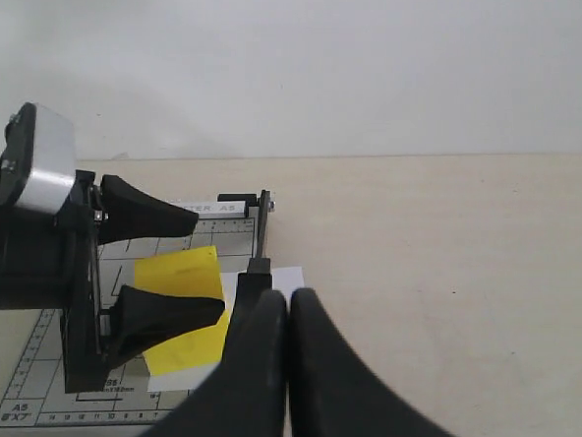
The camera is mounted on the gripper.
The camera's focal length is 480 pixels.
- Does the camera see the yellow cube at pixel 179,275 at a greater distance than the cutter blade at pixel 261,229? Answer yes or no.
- no
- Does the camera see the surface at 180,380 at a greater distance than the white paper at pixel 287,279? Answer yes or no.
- no
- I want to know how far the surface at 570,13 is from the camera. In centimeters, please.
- Its depth is about 49.4 cm.
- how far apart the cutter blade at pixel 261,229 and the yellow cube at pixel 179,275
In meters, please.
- Around 0.130 m.
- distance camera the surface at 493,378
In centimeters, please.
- The depth is 39.0 cm.
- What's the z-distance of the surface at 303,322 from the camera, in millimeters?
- 99 mm.
